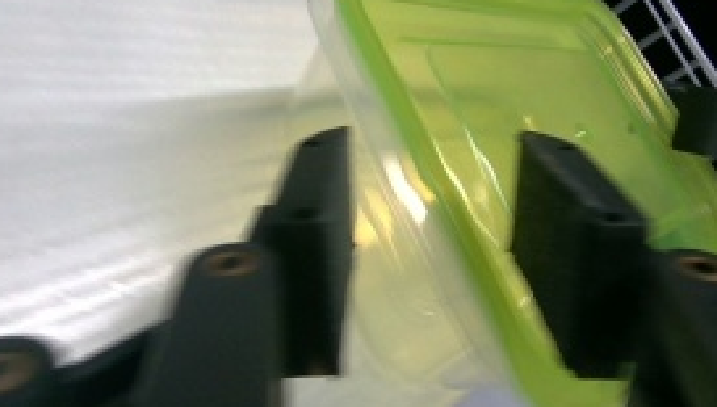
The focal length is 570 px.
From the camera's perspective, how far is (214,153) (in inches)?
13.68

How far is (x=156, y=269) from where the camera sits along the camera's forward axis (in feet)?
1.007

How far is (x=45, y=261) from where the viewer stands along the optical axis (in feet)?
0.929

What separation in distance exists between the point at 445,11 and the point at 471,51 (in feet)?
0.057

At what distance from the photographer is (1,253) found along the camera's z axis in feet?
0.900

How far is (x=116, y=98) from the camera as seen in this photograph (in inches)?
12.85

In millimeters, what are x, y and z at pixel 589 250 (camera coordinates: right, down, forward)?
(33, 7, 79)

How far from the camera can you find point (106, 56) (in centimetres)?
33.0

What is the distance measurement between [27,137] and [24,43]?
5.3 centimetres

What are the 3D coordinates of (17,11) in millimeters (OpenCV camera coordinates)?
(-179, -101, 309)

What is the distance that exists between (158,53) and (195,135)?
0.055 metres

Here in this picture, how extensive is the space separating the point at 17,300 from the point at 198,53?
176mm

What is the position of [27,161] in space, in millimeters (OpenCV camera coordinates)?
(-163, -21, 291)

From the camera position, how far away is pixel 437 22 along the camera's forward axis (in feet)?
0.666

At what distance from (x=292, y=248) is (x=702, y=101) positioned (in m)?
0.205

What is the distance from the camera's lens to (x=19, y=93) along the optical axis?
0.298 metres

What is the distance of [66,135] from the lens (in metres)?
0.305

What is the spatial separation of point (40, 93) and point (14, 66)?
17 millimetres
